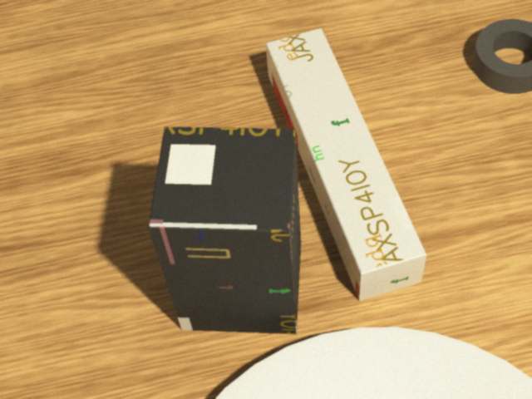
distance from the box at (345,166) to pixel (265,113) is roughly 100 millimeters
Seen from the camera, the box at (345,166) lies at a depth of 581 millimeters.
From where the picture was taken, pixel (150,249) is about 600 millimeters away.
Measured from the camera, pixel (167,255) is 483 millimeters away.
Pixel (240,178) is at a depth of 472 millimeters.
